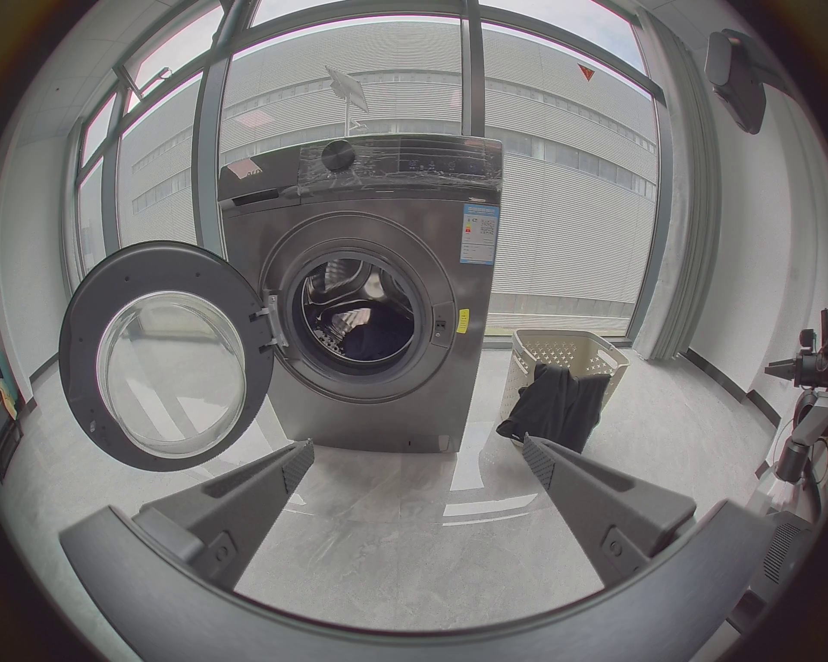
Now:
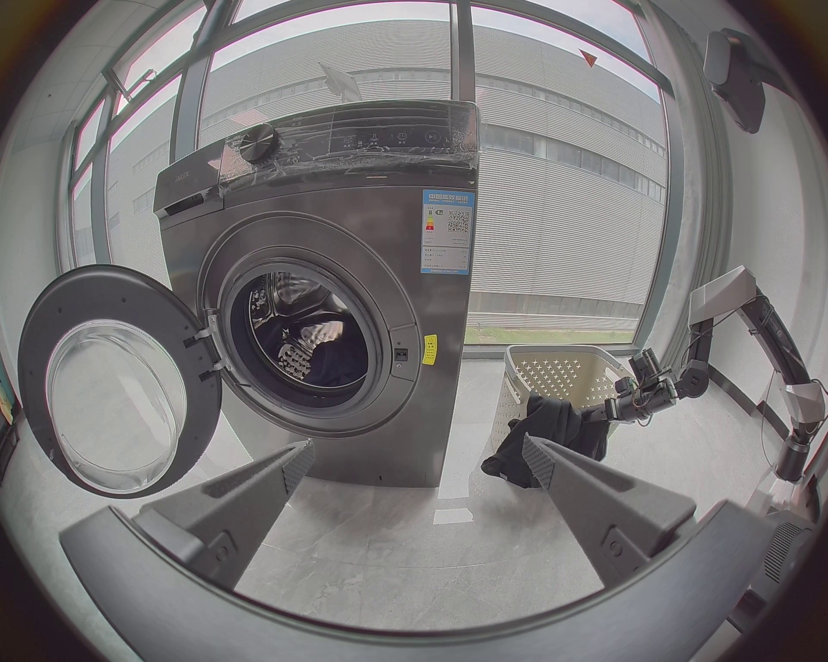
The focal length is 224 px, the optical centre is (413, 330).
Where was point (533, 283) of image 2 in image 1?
[533, 279]
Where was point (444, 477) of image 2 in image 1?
[463, 443]
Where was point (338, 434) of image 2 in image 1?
[378, 400]
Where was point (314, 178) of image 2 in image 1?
[384, 189]
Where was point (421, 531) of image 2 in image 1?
[446, 490]
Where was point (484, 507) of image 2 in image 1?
[499, 468]
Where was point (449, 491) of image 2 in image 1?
[467, 456]
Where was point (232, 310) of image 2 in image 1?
[295, 290]
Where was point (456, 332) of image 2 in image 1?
[481, 311]
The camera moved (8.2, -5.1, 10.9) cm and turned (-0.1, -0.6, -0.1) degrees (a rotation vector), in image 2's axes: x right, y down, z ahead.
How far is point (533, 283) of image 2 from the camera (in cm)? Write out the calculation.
Same point in image 1: (533, 279)
Lens distortion: too large to triangulate
Estimated depth ≈ 110.3 cm
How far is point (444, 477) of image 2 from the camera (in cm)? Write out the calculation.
Same point in image 1: (463, 443)
Lens distortion: too large to triangulate
Estimated depth ≈ 59.9 cm
